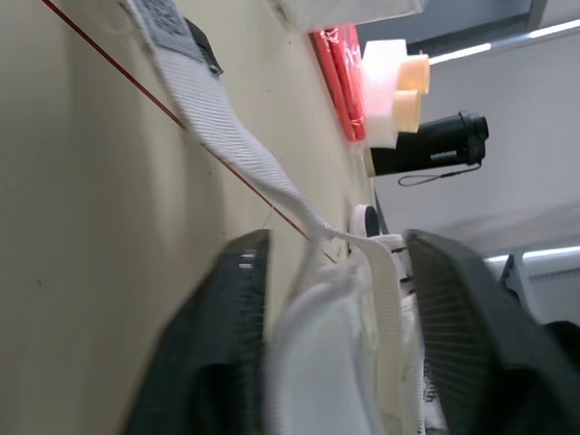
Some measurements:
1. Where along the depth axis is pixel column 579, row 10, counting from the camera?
84.0 cm
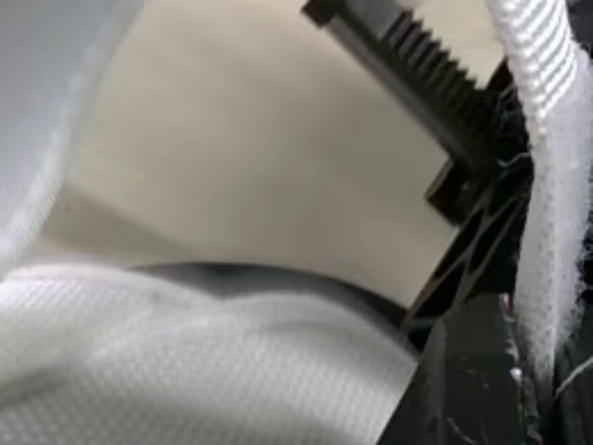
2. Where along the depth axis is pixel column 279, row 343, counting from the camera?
12.1 cm
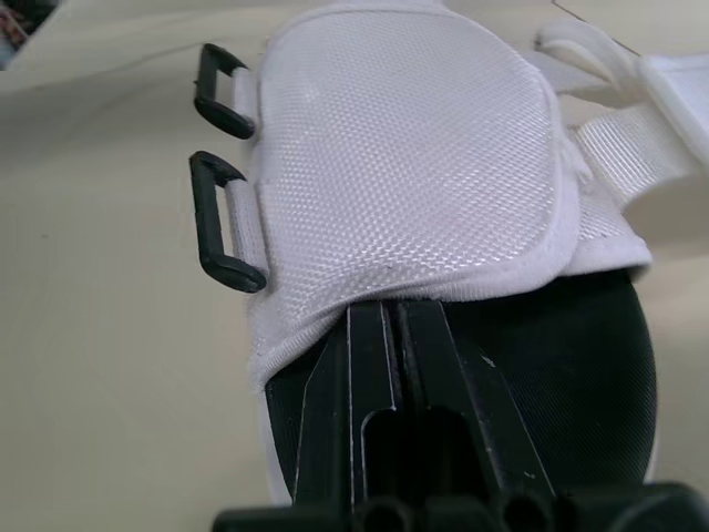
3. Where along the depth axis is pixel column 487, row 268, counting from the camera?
8.4 cm
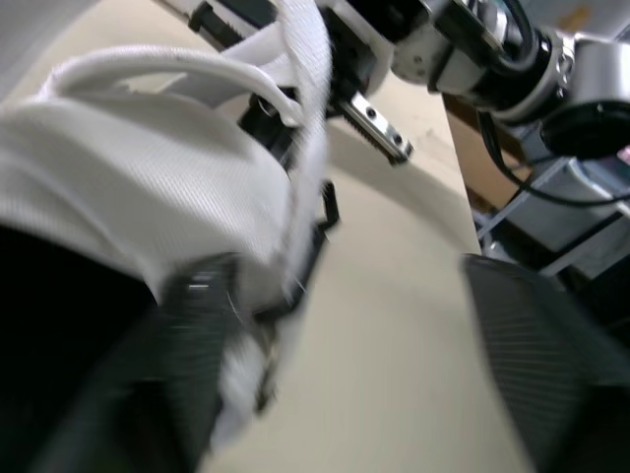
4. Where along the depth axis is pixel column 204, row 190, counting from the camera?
9.3 cm
